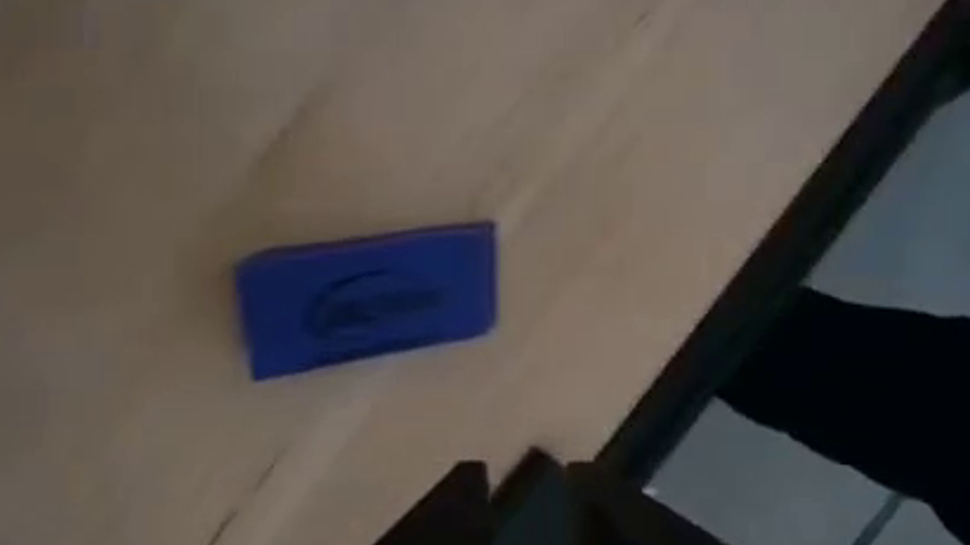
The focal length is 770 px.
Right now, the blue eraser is 5cm from the gripper tips.
